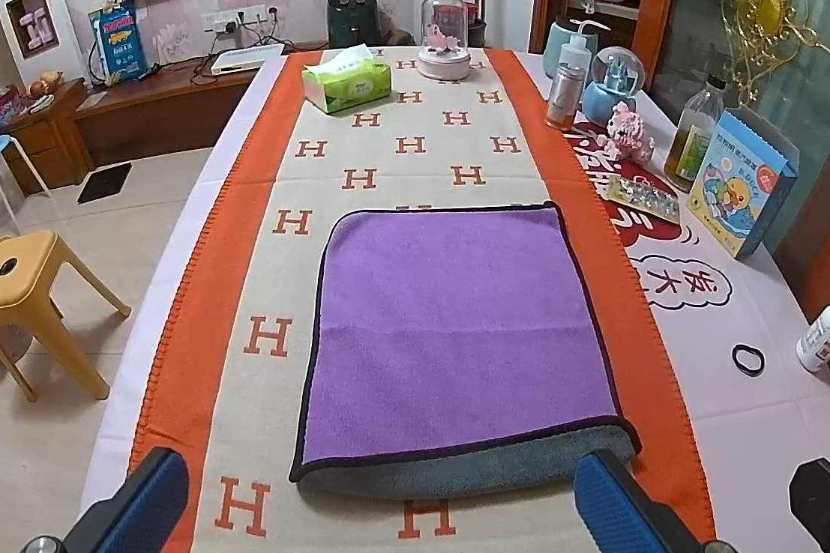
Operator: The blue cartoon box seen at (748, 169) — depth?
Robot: 438 millimeters
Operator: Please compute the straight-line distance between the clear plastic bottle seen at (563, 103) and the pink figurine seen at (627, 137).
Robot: 123 millimeters
